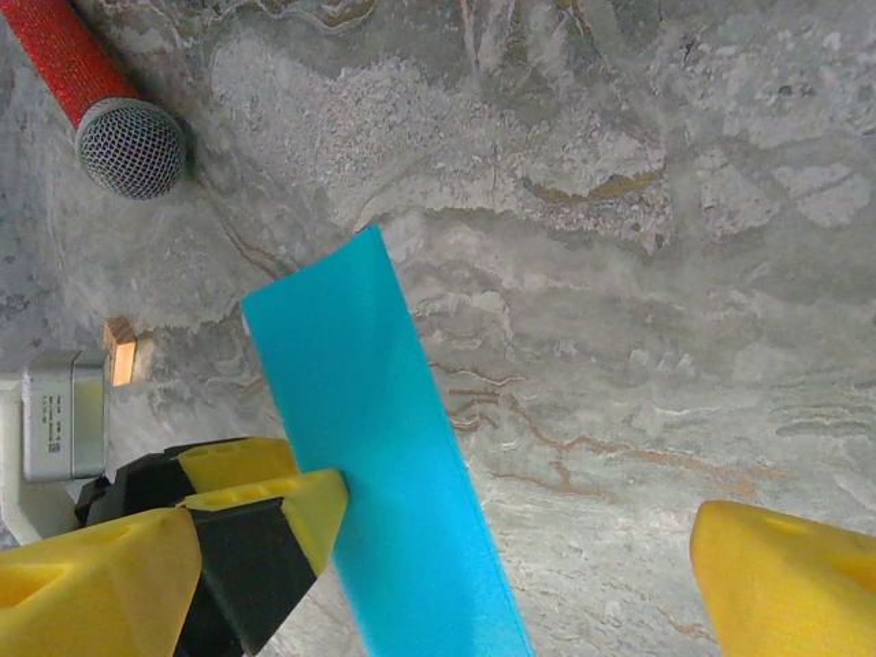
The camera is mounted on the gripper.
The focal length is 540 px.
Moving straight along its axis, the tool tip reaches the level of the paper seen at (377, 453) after 111mm.
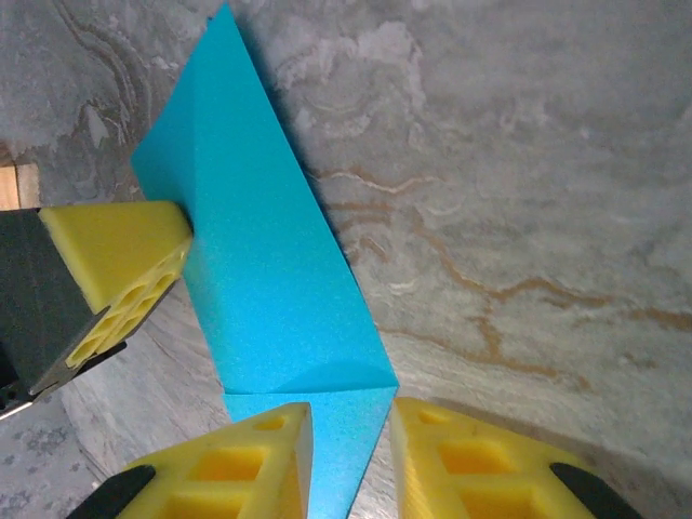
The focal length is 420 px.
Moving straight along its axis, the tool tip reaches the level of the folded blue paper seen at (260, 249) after 45mm.
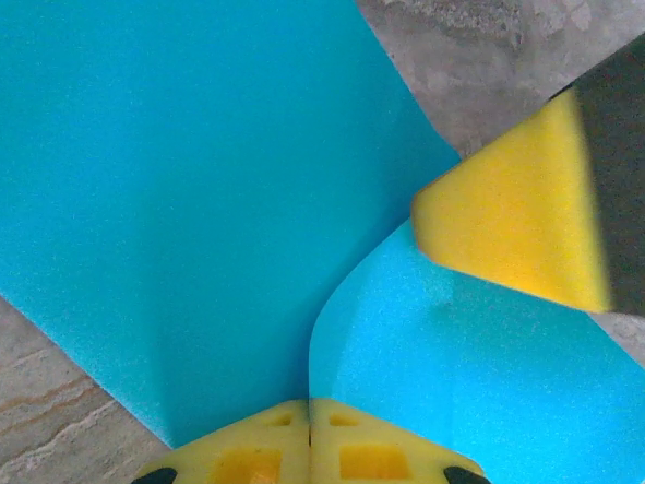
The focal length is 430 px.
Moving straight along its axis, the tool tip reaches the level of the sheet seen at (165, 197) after 11mm.
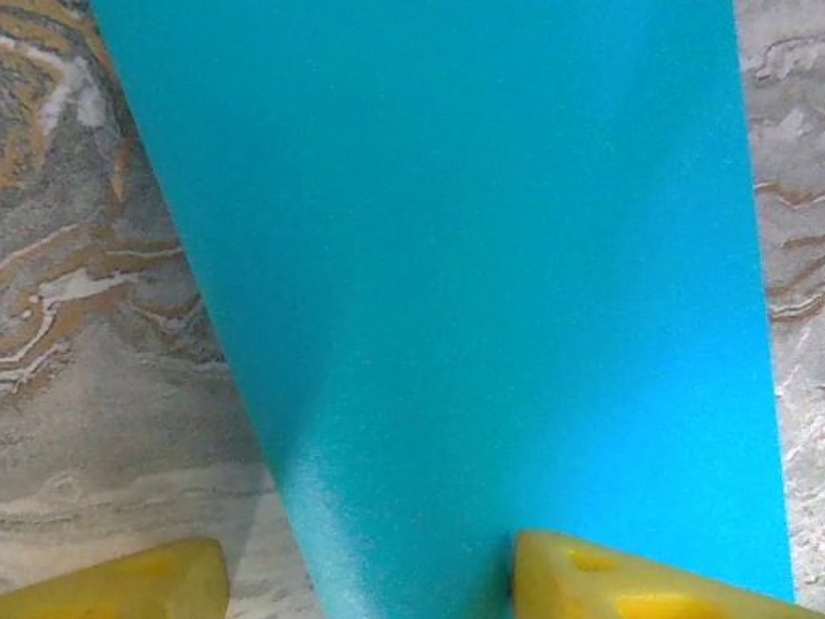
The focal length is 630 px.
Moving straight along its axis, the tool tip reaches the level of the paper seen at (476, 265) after 17mm.
